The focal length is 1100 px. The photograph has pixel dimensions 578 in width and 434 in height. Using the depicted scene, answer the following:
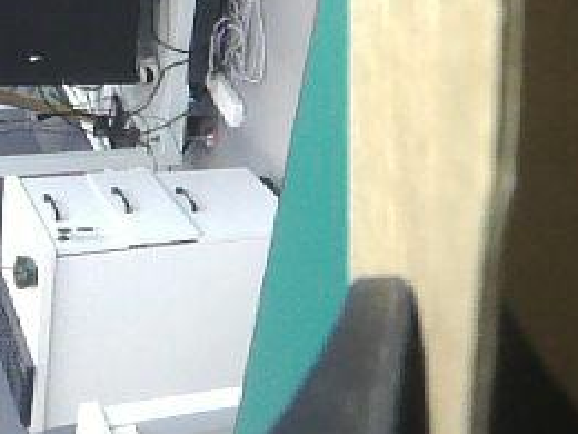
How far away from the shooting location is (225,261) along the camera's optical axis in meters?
2.751

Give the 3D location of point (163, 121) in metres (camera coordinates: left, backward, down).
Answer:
(0.358, -3.204, -0.276)

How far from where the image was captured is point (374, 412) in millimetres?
90

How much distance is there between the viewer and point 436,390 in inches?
4.02

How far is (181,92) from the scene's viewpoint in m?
3.107

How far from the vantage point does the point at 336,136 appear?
0.534 m

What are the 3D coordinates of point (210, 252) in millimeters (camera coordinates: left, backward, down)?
(187, -2721, 82)

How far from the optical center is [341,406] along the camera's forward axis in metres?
0.092

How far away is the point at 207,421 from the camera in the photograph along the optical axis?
2.302 metres

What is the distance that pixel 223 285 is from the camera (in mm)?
2777

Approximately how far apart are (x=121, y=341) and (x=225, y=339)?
0.848ft

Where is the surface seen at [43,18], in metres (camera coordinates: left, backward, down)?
(0.630, -2.888, -0.513)

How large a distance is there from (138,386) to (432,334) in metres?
2.766

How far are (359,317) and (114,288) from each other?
102.54 inches

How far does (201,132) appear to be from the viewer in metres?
3.234
